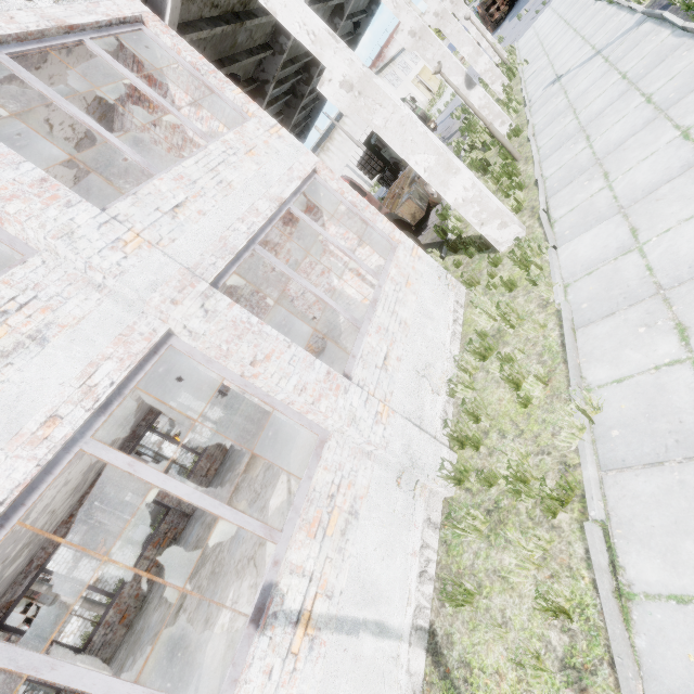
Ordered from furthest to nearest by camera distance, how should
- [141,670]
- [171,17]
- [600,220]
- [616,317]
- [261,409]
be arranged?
[261,409] → [141,670] → [171,17] → [600,220] → [616,317]

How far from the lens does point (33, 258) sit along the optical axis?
3236 mm

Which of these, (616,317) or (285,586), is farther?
(616,317)

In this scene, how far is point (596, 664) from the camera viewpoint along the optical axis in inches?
103

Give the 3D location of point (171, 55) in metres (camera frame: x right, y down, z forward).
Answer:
(-2.95, -4.90, 5.84)

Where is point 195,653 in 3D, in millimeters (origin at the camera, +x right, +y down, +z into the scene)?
(-2369, 4797, 5434)

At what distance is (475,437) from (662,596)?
241 centimetres

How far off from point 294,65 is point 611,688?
1991 cm

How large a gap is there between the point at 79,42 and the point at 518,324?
7.65 m

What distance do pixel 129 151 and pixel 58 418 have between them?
3.56 metres

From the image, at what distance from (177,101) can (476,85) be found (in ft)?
31.0

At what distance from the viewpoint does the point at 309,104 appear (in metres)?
23.1

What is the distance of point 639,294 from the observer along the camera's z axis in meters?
4.16

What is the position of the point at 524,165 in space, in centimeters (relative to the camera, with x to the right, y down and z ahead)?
(474, -485, 927)

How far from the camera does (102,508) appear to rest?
24859mm

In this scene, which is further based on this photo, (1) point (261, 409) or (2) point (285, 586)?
(1) point (261, 409)

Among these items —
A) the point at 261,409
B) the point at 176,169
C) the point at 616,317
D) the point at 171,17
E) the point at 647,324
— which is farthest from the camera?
the point at 261,409

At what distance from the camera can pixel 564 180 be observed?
712 cm

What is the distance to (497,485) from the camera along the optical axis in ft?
13.8

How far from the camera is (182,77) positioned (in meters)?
6.12

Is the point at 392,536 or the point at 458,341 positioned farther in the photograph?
the point at 458,341

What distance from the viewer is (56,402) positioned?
2.88 metres

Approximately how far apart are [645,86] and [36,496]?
433 inches
